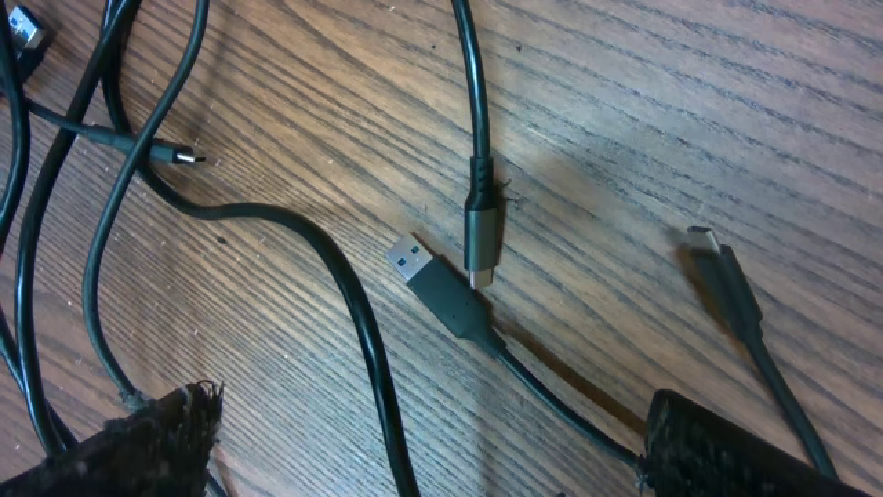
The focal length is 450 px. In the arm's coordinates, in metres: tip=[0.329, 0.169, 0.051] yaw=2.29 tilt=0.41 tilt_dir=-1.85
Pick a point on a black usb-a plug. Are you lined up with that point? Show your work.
Black usb-a plug: pixel (443, 290)
Spot straight below the gripper: (474, 341)
Error right in the picture ~ -0.010 m
Error up in the picture ~ 0.016 m
Picture right, in the arm's axes = (cos(yaw), sin(yaw)) = (cos(2.29), sin(2.29)) = (-0.659, 0.752)
Picture up, in the arm's axes = (-sin(yaw), cos(yaw)) = (-0.752, -0.659)
Move = error right * picture right + error up * picture up = -0.010 * (-0.659, 0.752) + 0.016 * (-0.752, -0.659) = (-0.005, -0.018) m
Goal = tip + move = (0.329, 0.169) + (-0.005, -0.018) = (0.324, 0.151) m
Length of the move = sqrt((-0.005)**2 + (-0.018)**2) = 0.019 m
Lined up (within 0.02 m)? 0.019 < 0.02, so yes
